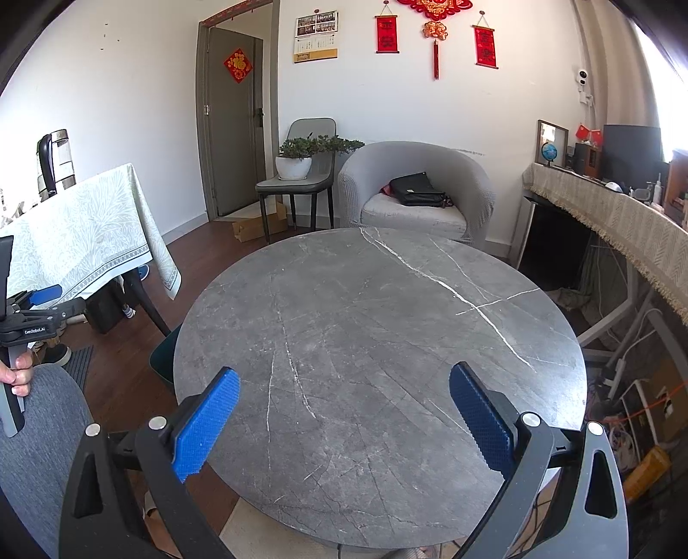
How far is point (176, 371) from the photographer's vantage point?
20.3cm

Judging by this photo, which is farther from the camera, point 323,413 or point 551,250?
point 551,250

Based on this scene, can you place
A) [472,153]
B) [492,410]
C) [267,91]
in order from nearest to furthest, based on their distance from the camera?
[492,410], [472,153], [267,91]

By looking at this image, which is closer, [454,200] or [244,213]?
[454,200]

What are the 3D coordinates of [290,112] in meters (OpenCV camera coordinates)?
(-0.372, -1.252, 1.525)

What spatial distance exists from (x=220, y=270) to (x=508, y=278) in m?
1.463

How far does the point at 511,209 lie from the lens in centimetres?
141.4

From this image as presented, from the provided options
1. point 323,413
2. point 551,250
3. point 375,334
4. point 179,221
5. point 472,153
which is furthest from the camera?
point 179,221

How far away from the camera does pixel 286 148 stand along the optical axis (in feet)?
4.204

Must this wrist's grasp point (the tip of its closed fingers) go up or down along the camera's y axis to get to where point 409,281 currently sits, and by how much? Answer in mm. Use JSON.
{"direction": "up", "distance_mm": 48}

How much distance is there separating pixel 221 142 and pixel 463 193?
86.12 inches

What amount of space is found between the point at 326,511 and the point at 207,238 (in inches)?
83.90

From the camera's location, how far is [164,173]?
163.1 cm

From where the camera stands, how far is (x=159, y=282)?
131.8 cm

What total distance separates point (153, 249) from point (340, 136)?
4.574 feet

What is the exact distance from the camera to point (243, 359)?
0.223m

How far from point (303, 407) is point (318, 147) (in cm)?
149.5

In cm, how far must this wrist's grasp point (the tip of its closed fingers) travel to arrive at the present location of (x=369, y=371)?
9.4

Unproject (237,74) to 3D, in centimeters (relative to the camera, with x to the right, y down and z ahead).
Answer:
(-105.1, -213.6, 179.3)

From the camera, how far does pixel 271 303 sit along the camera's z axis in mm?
295

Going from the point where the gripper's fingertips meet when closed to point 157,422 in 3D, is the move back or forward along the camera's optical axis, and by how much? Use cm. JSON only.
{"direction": "back", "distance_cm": 6.8}

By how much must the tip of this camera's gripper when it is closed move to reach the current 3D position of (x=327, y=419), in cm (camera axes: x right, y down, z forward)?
(-1.2, 5.8, 4.7)

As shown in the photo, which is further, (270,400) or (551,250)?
(551,250)

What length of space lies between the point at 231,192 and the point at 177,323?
5.942 ft

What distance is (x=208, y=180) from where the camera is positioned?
2071 mm

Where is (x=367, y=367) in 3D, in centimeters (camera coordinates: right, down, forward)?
(2.1, 6.6, 21.8)

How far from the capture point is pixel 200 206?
211.5 cm
